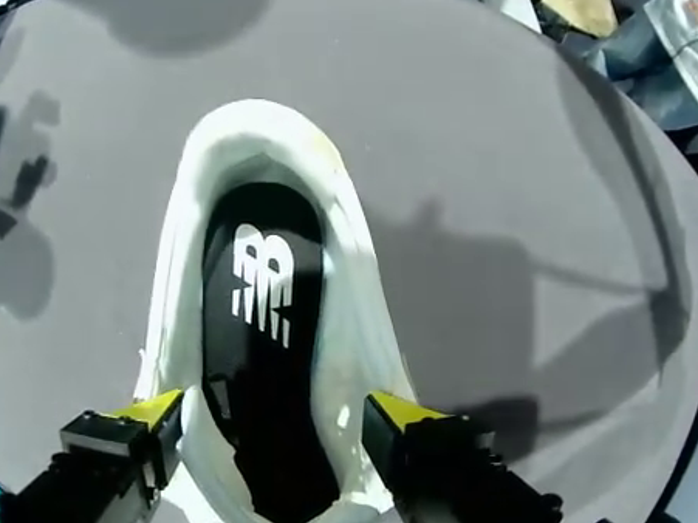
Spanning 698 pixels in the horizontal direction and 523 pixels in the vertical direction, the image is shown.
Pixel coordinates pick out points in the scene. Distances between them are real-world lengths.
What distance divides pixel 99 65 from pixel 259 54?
0.473ft

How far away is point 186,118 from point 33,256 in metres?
0.164

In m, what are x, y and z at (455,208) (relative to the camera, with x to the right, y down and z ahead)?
(0.074, -0.036, 0.215)

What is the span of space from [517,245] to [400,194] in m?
0.098

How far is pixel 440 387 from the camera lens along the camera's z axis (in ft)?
0.677

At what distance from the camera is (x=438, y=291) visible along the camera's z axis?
20.9cm

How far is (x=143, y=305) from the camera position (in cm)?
18.0

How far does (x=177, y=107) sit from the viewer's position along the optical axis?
190 millimetres

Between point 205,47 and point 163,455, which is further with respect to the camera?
point 205,47

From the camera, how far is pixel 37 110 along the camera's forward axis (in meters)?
0.169

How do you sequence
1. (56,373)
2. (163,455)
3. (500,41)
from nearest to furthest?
(163,455) < (56,373) < (500,41)

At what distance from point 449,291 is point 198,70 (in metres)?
0.237

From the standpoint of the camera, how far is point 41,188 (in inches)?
6.64

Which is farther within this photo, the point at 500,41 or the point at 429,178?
the point at 500,41

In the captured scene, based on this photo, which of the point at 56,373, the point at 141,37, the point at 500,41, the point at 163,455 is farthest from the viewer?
the point at 500,41

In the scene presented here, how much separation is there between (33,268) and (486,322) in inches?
13.54

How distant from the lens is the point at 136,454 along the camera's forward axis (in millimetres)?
53

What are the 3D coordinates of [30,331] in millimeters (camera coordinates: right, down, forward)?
(-246, 53, 161)

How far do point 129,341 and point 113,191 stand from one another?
0.106 metres

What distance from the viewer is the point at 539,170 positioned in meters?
0.229

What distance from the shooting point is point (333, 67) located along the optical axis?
209 millimetres

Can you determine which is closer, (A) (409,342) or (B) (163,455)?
(B) (163,455)

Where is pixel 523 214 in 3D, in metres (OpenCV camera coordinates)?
(0.135, -0.037, 0.224)
